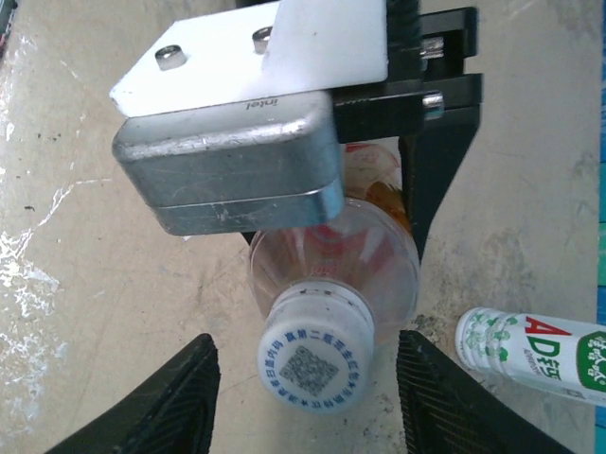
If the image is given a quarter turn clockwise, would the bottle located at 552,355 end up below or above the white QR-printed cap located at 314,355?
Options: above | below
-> below
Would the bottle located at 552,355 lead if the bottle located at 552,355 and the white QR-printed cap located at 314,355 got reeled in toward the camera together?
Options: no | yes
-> no
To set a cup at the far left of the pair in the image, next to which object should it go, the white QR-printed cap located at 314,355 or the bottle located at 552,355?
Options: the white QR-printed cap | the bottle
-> the white QR-printed cap
